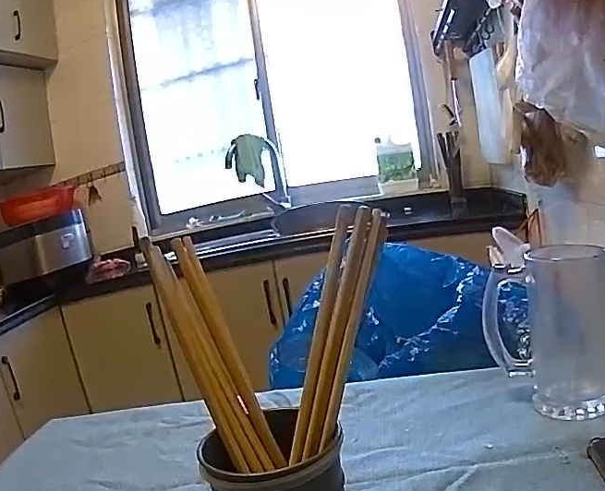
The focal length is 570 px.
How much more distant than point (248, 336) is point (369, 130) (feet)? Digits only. 1.6
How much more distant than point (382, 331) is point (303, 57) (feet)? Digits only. 4.1
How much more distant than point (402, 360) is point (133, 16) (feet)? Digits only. 5.2
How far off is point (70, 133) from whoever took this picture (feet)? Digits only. 7.2
